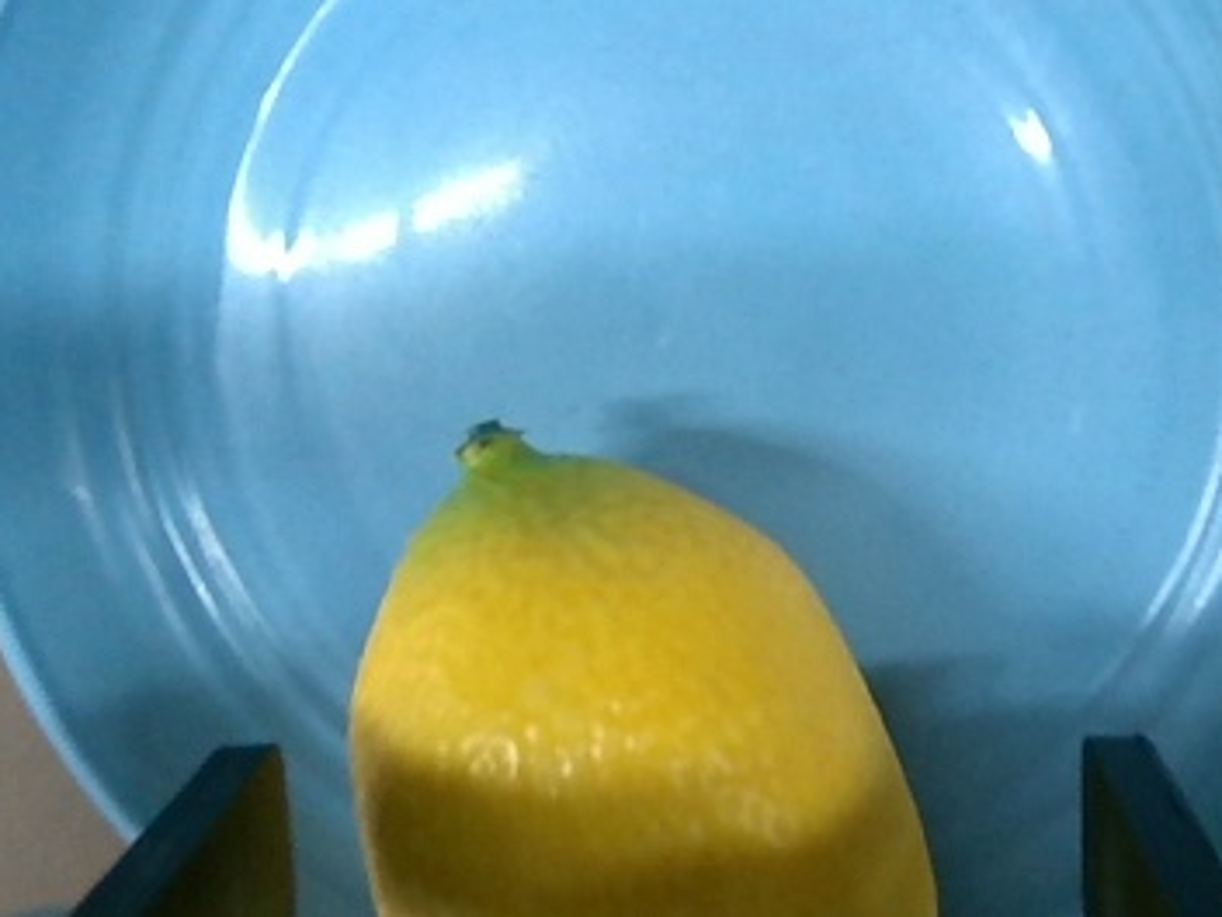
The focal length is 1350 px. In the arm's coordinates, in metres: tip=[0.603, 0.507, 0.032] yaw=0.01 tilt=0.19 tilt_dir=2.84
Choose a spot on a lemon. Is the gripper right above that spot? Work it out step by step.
Lemon: pixel (643, 838)
Spot straight below the gripper: (690, 758)
Offset right in the picture ≈ 0.002 m
Offset up in the picture ≈ 0.004 m
Picture right, in the arm's axes = (cos(yaw), sin(yaw)) = (cos(0.01), sin(0.01)) = (1.000, 0.010)
Picture up, in the arm's axes = (-sin(yaw), cos(yaw)) = (-0.010, 1.000)
Move = offset right × picture right + offset up × picture up = 0.002 × (1.000, 0.010) + 0.004 × (-0.010, 1.000) = (0.002, 0.004) m
Target = tip + move = (0.603, 0.507) + (0.002, 0.004) = (0.605, 0.511) m
Length of the move = √(0.002² + 0.004²) = 0.004 m
Lined up (within 0.02 m)? 0.004 < 0.02, so yes
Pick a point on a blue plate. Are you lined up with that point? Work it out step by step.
Blue plate: pixel (682, 5)
Spot straight below the gripper: (690, 758)
Offset right in the picture ≈ -0.006 m
Offset up in the picture ≈ 0.094 m
Picture right, in the arm's axes = (cos(yaw), sin(yaw)) = (cos(0.01), sin(0.01)) = (1.000, 0.010)
Picture up, in the arm's axes = (-sin(yaw), cos(yaw)) = (-0.010, 1.000)
Move = offset right × picture right + offset up × picture up = -0.006 × (1.000, 0.010) + 0.094 × (-0.010, 1.000) = (-0.007, 0.094) m
Target = tip + move = (0.603, 0.507) + (-0.007, 0.094) = (0.596, 0.601) m
Length of the move = √((-0.007)² + 0.094²) = 0.094 m
Lined up (within 0.02 m)? 0.094 ≥ 0.02, so no
